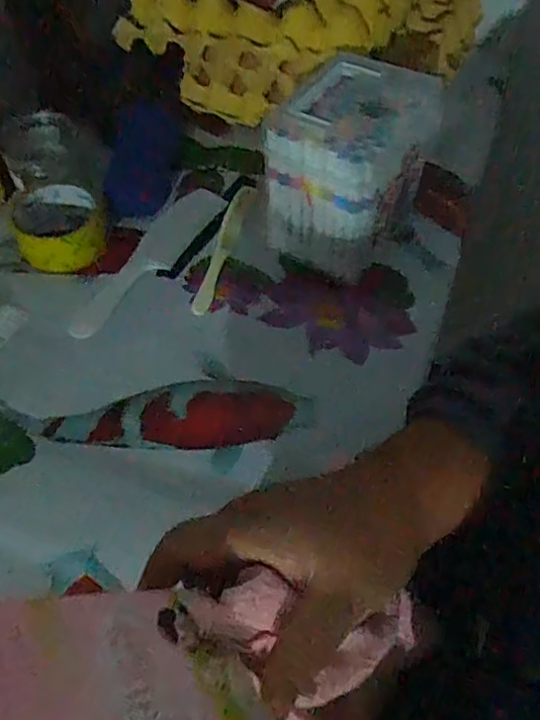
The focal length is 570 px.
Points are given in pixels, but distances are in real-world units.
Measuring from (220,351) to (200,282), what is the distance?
0.091 metres

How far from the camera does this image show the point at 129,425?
47.8 centimetres

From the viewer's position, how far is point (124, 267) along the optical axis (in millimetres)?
580

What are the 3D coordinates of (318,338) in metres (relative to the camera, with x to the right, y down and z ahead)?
(0.045, -0.020, 0.536)

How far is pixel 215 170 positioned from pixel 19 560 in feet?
1.514

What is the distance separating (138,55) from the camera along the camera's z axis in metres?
0.661

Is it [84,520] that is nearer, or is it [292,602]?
[292,602]

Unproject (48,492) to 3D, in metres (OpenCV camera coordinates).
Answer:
(-0.169, 0.101, 0.436)

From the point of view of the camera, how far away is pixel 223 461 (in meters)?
0.456

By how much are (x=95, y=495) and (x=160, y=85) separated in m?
0.495

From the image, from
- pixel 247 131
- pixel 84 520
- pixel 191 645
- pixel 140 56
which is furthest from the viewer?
pixel 247 131

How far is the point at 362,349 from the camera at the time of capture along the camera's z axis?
0.533 meters

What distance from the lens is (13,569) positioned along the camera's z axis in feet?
1.317

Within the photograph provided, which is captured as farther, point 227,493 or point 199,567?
point 227,493

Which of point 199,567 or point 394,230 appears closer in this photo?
point 199,567

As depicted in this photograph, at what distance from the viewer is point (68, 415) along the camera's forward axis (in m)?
0.486

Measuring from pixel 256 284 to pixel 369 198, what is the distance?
14.0cm

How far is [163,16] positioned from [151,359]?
0.392m

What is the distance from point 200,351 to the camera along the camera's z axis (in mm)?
519

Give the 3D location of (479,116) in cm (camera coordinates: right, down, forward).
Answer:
(19.1, -22.1, 52.1)

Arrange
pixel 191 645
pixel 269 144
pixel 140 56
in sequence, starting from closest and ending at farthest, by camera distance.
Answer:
pixel 191 645 < pixel 269 144 < pixel 140 56

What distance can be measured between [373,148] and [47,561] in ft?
1.315

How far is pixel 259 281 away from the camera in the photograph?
1.842ft
